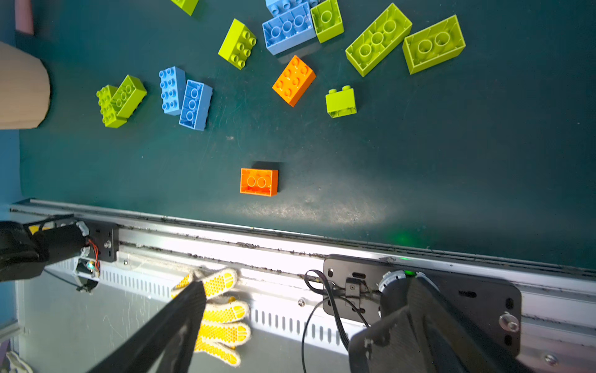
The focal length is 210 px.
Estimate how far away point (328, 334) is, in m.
0.275
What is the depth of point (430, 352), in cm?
8.1
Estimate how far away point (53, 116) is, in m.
0.458
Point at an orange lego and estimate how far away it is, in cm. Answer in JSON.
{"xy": [296, 78], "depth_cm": 25.9}
